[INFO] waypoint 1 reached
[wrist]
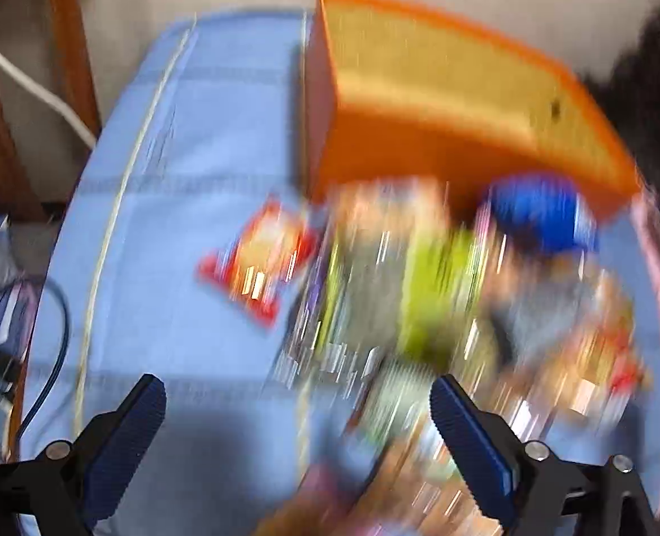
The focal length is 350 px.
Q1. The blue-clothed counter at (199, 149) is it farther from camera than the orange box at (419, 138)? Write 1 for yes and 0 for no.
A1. 1

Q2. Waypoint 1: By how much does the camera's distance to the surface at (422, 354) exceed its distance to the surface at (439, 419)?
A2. about 95 millimeters

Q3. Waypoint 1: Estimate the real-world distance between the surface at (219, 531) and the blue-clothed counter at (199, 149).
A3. about 307 millimeters

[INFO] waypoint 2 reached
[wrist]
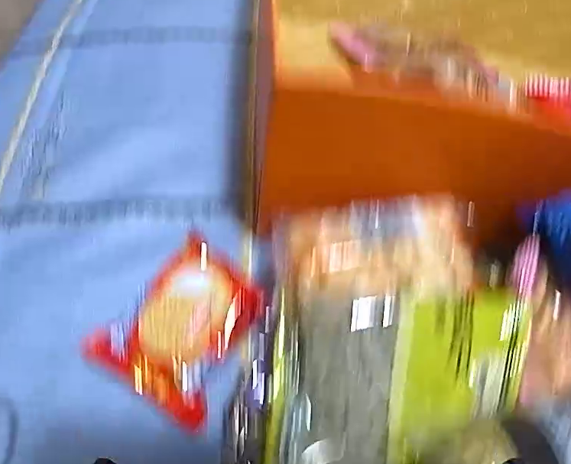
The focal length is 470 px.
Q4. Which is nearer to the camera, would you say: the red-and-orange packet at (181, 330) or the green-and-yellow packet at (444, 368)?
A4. the green-and-yellow packet

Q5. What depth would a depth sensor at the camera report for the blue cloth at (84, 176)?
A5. about 264 millimeters

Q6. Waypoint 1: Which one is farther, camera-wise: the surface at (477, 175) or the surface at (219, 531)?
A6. the surface at (477, 175)

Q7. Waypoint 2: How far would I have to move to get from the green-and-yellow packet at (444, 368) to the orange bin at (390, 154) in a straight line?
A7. about 89 millimeters

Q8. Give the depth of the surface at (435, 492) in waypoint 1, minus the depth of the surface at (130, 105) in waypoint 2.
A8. -124 millimeters

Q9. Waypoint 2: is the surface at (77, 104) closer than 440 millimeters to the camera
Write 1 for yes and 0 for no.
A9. 1

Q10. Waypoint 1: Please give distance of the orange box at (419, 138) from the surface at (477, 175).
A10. about 64 millimeters

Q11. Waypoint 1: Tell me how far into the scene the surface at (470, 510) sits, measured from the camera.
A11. about 164 millimeters

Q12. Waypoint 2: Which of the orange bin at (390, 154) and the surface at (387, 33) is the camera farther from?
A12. the surface at (387, 33)

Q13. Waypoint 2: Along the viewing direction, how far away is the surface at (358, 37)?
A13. about 329 millimeters

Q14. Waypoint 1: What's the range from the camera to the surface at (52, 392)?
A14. about 178 millimeters

